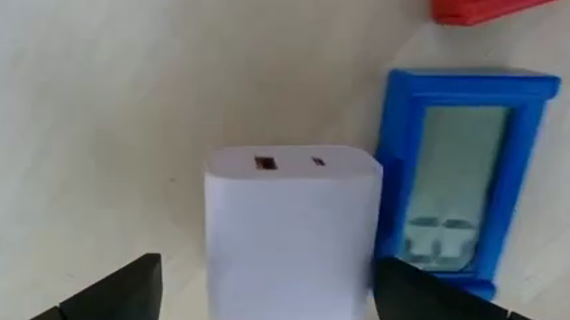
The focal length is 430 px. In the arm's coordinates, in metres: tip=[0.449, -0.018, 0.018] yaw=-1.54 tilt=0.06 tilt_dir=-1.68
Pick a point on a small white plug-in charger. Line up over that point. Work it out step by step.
Small white plug-in charger: pixel (290, 242)
Where the gripper would land: (267, 273)
Gap right in the picture ≈ 0.004 m
Gap up in the picture ≈ 0.011 m
Picture right, in the arm's axes = (cos(yaw), sin(yaw)) = (cos(-1.54), sin(-1.54)) = (0.031, -1.000)
Picture up, in the arm's axes = (-sin(yaw), cos(yaw)) = (1.000, 0.031)
Move = gap right * picture right + gap up * picture up = 0.004 * (0.031, -1.000) + 0.011 * (1.000, 0.031) = (0.011, -0.004) m
New position = tip + move = (0.449, -0.018) + (0.011, -0.004) = (0.460, -0.022) m
Distance to move = sqrt(0.011^2 + (-0.004)^2) = 0.012 m
Lined up already (within 0.02 m)? 0.012 < 0.02, so yes
